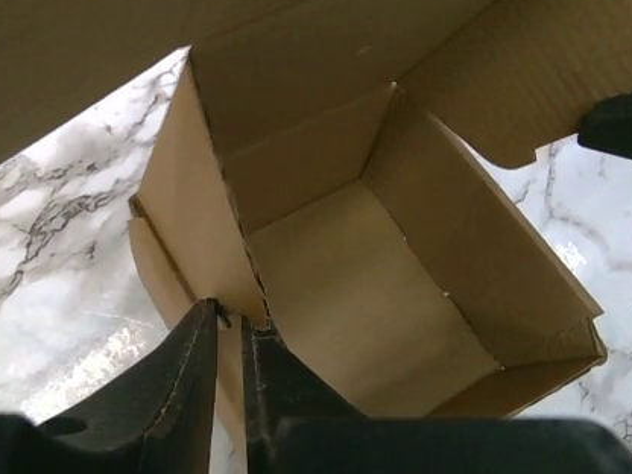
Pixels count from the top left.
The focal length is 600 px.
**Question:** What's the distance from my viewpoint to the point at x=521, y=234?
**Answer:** 8.1 in

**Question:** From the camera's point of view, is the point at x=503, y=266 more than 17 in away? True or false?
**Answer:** false

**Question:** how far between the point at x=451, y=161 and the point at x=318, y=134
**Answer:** 1.9 in

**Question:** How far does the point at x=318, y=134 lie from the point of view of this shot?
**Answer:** 8.0 in

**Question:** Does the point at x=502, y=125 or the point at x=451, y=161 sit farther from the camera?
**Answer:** the point at x=451, y=161

